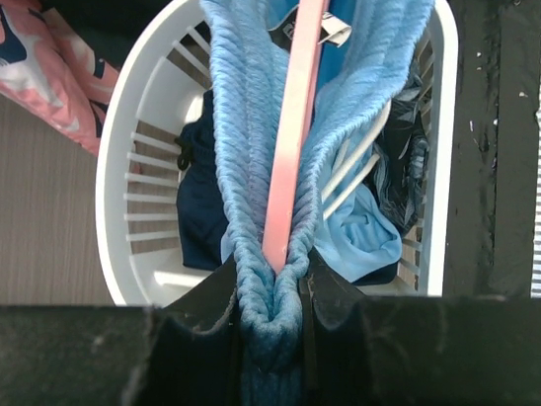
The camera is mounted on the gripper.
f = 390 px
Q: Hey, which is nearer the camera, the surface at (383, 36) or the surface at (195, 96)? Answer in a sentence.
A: It's the surface at (383, 36).
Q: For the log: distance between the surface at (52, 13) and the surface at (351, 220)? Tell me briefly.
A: Around 18.2 in, point to point.
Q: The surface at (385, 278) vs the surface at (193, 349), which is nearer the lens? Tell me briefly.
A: Closer: the surface at (193, 349)
